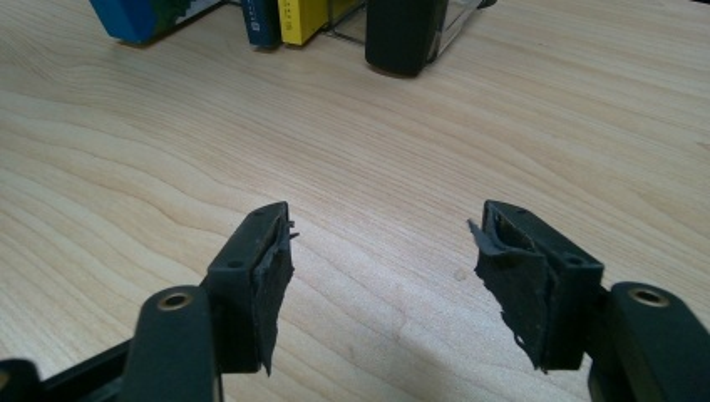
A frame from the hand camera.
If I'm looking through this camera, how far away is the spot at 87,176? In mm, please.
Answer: Estimated at 180 mm.
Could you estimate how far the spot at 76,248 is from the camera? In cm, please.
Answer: Approximately 15.5 cm.
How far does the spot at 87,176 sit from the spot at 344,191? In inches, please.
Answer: The distance is about 5.0 in.
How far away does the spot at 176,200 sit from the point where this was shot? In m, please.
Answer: 0.171 m from the camera.
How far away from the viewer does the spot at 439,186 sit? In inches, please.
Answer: Roughly 6.9 in from the viewpoint.
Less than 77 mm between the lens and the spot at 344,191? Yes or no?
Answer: no
